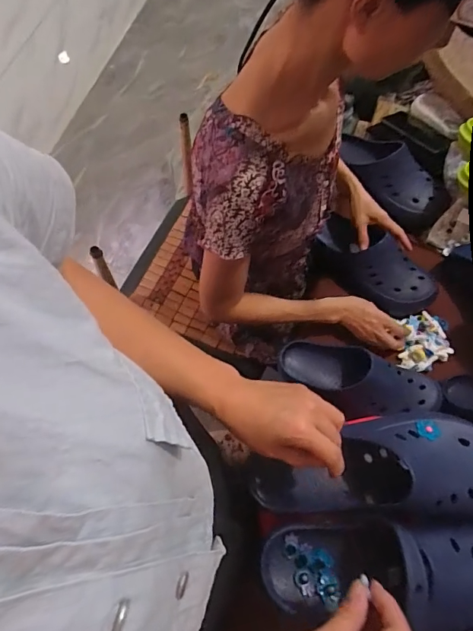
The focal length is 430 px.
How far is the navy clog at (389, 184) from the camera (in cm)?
93.0
